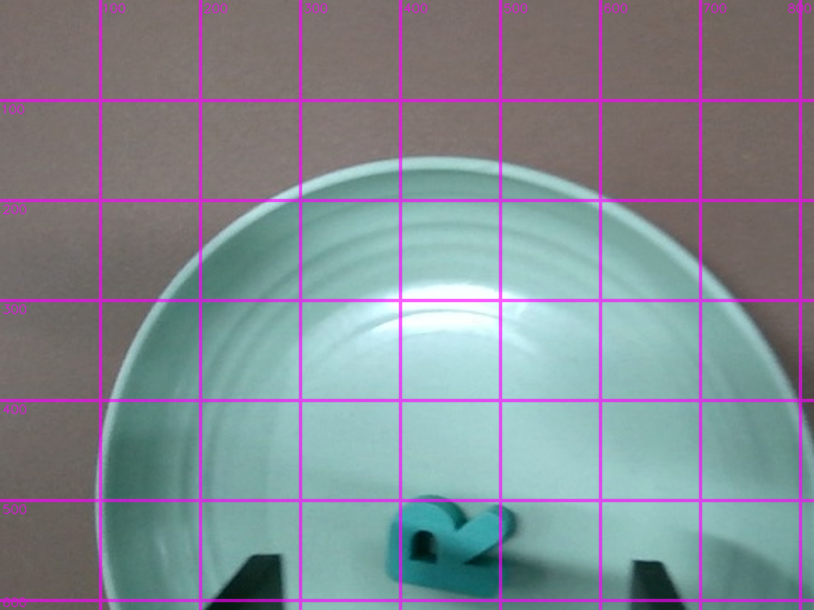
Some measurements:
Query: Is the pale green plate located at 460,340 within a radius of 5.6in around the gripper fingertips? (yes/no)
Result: yes
